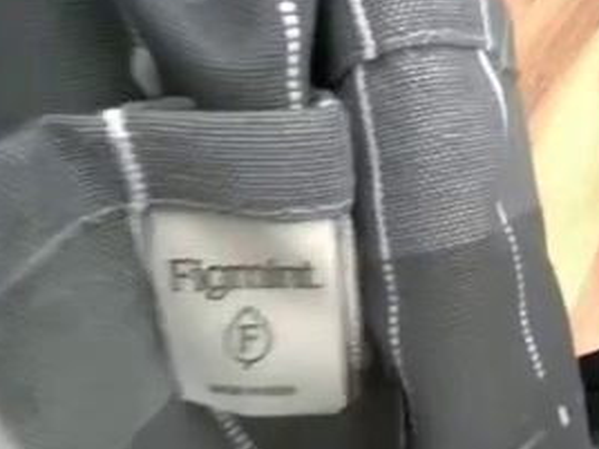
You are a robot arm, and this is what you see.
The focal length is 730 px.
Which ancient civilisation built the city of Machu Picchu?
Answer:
Machu Picchu was built by the Inca civilisation.
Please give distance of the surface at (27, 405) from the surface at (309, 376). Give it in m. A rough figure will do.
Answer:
0.03
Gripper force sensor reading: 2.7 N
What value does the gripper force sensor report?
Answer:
The gripper force sensor reports 2.7 N.
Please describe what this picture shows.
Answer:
The picture shows a close view of folded dark grey fabric with white dashed lines and a pale label, with a light brown surface at the right.
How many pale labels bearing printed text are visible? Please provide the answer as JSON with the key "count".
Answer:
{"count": 1}
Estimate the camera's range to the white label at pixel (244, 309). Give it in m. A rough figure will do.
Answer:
0.10
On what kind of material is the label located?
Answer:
On grey fabric
